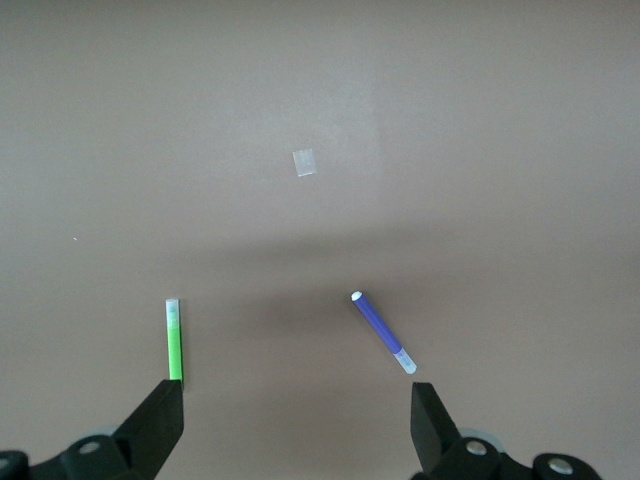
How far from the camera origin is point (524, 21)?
44.4cm

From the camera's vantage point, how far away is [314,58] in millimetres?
453

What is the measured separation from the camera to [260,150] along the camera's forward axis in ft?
1.551

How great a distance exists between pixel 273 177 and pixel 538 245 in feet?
1.145

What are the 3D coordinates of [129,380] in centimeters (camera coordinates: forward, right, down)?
(52.7, -26.5, 18.6)

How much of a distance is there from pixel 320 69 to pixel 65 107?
310 millimetres

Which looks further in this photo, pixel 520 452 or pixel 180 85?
pixel 520 452

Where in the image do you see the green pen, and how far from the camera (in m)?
[174,341], 0.512 m

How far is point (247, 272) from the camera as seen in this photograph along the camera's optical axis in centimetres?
50.2

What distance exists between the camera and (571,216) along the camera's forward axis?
0.488 meters

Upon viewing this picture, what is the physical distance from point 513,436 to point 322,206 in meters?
0.418

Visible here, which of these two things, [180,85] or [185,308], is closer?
[180,85]

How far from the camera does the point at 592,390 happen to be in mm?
524

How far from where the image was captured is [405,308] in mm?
512

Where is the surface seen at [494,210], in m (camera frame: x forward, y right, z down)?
(0.486, 0.216, -0.043)

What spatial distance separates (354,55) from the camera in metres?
0.452

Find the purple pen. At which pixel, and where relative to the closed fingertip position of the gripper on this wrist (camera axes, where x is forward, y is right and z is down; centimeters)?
[382,332], offset (33.9, 8.7, 5.2)

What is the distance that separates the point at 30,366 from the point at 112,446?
551 mm

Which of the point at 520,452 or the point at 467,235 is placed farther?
the point at 520,452
